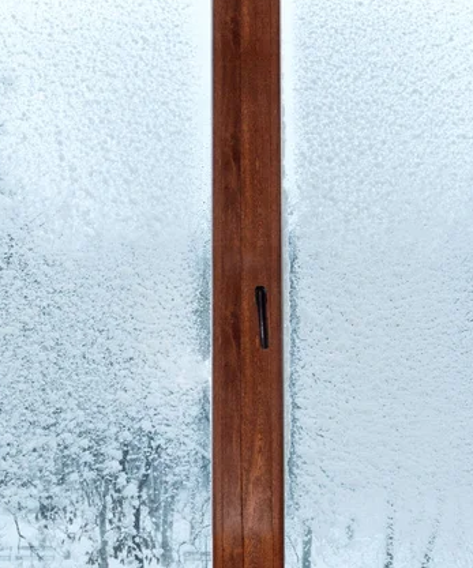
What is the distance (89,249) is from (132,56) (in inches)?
14.6

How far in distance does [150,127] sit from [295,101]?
0.27 m

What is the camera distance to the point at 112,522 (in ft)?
6.52

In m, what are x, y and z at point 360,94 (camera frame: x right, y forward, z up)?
(0.23, 2.04, 0.35)

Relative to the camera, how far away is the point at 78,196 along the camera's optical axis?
2020 mm

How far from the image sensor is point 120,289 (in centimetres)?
201

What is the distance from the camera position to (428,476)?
6.54 feet

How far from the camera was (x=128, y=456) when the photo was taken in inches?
78.4

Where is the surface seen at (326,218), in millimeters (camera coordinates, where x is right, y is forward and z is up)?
(167, 2020, 121)

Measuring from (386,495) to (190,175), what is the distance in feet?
2.28

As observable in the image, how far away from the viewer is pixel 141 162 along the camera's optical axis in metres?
2.03

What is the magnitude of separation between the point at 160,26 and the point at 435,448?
3.08ft

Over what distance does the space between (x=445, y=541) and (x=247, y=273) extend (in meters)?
0.61

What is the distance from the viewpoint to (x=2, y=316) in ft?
6.57

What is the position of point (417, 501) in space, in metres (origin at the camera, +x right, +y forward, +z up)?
(0.33, 1.99, -0.40)

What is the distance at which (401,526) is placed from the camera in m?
1.99

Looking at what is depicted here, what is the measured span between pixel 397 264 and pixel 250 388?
36 centimetres

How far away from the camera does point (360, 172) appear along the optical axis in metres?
2.03
